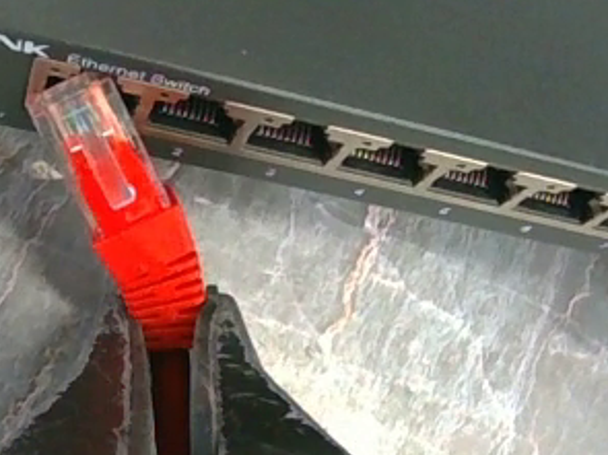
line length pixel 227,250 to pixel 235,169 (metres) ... 0.016
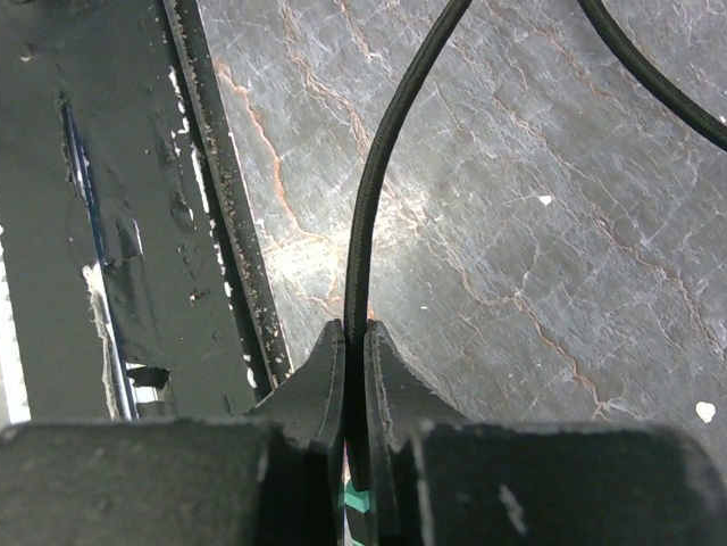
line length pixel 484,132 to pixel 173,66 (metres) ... 0.160
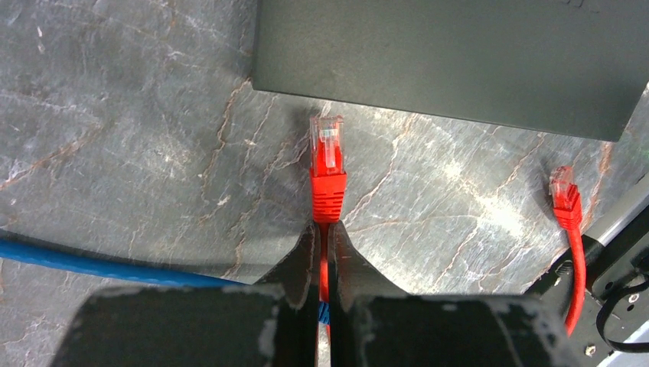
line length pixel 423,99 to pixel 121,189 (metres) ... 0.116
